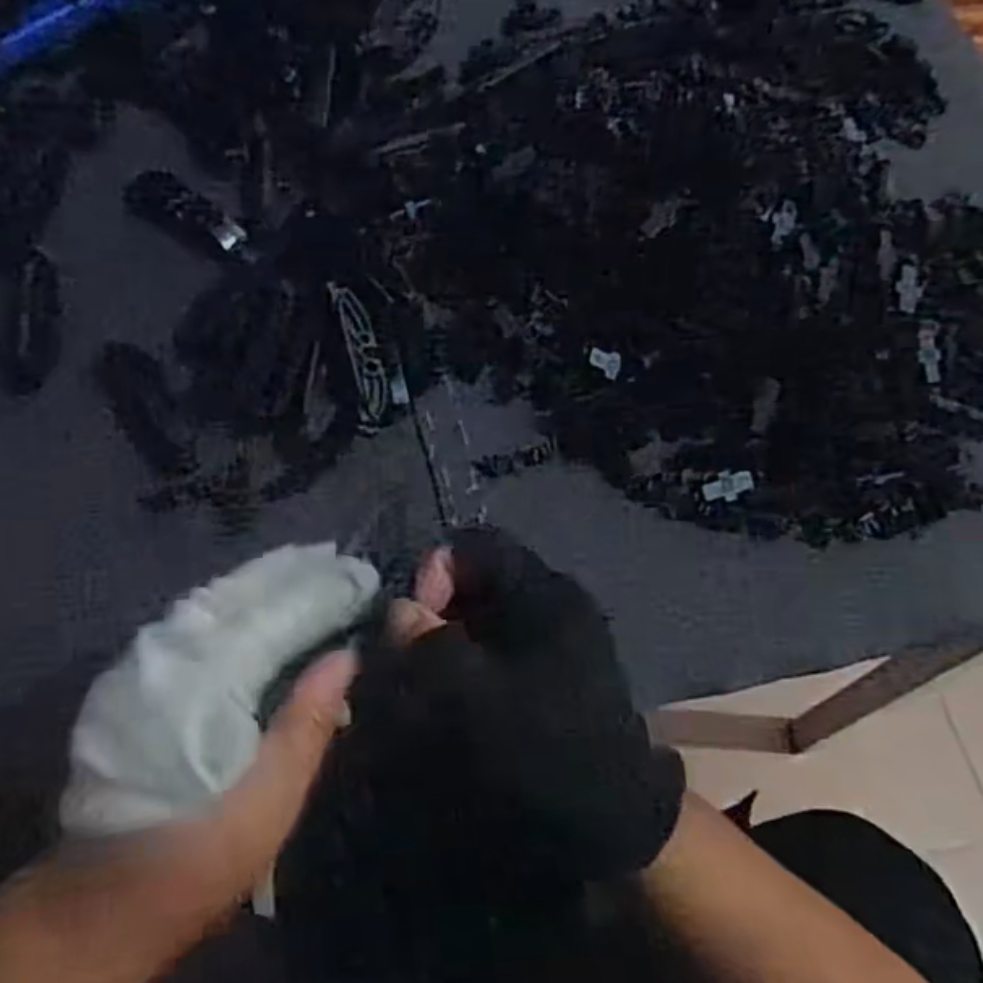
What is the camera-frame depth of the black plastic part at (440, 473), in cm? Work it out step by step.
Edge pixels: (425, 396), (465, 525)
Physical size across the view ≈ 6.5 cm
Size in the image = sqrt((465 - 425)^2 + (525 - 396)^2) = 135 px
Focal length ≈ 900 px
Distance = focal length * physical size / size in the image = 900 * 6.5 / 135 = 43.3 cm
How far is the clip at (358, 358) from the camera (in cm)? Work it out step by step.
Edge pixels: (346, 285), (379, 431)
Physical size across the view ≈ 7.2 cm
Size in the image = sqrt((379 - 346)^2 + (431 - 285)^2) = 150 px
Distance = focal length * physical size / size in the image = 900 * 7.2 / 150 = 43.2 cm
